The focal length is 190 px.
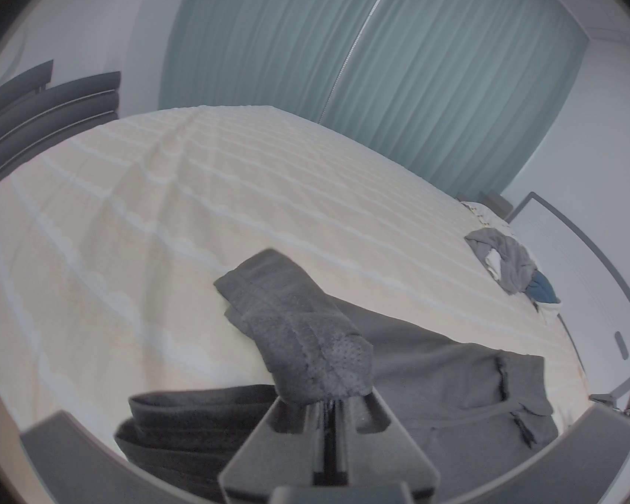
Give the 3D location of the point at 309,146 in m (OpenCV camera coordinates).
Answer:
(-0.019, -0.324, 0.553)

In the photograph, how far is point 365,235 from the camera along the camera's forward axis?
0.953 feet

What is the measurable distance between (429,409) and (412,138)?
1.62 metres

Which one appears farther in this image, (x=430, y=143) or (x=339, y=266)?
(x=430, y=143)

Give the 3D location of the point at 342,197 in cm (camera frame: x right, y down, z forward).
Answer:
(5.1, -10.5, 36.0)

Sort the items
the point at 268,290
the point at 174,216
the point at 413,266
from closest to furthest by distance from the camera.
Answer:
1. the point at 268,290
2. the point at 174,216
3. the point at 413,266

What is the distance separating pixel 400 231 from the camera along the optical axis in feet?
1.17

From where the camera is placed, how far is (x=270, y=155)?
388 millimetres

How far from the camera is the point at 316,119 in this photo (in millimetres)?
1290

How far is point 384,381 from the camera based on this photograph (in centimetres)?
12.3

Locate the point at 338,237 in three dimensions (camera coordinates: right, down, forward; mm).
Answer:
(32, -20, 261)

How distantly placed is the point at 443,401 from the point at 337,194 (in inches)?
13.88

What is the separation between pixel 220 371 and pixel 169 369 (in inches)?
1.31

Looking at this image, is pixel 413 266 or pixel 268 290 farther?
pixel 413 266

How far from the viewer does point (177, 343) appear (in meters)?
0.10

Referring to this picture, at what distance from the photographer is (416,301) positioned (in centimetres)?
22.7

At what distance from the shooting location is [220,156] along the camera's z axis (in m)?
0.31

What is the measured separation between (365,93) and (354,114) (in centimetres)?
17.5

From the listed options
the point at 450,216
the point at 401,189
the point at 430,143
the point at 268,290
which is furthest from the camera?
the point at 430,143

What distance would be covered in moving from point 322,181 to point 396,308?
0.929 ft

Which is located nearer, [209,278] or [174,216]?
[209,278]

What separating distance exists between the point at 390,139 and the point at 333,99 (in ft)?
1.69

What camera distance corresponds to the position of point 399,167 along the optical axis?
1001 mm
